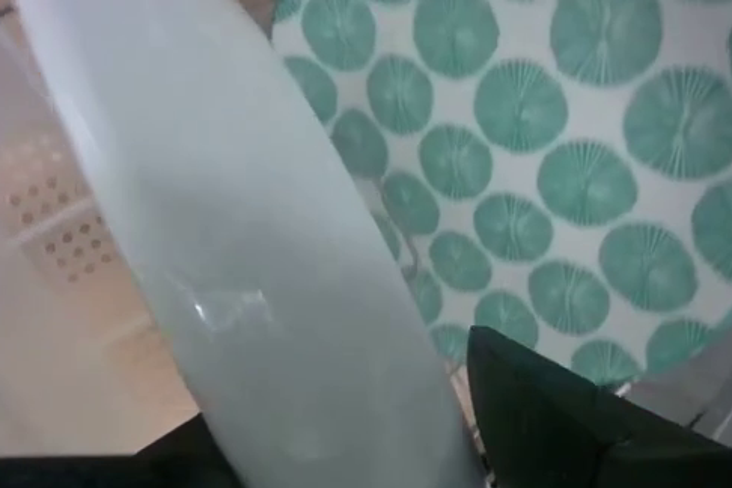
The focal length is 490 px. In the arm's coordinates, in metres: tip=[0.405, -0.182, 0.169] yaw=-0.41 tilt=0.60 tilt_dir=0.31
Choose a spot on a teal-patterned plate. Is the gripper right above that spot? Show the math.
Teal-patterned plate: pixel (565, 133)
Going straight down, the gripper lands at: (234, 309)
Gap right in the picture: about 0.070 m
Gap up in the picture: about 0.064 m
Picture right, in the arm's axes = (cos(yaw), sin(yaw)) = (cos(-0.41), sin(-0.41)) = (0.917, -0.399)
Picture up, in the arm's axes = (-sin(yaw), cos(yaw)) = (0.399, 0.917)
Move = gap right * picture right + gap up * picture up = 0.070 * (0.917, -0.399) + 0.064 * (0.399, 0.917) = (0.090, 0.031) m
Target = tip + move = (0.405, -0.182) + (0.090, 0.031) = (0.495, -0.151) m
Distance to move = sqrt(0.090^2 + 0.031^2) = 0.095 m
Lined up (within 0.02 m)? 0.095 >= 0.02, so no
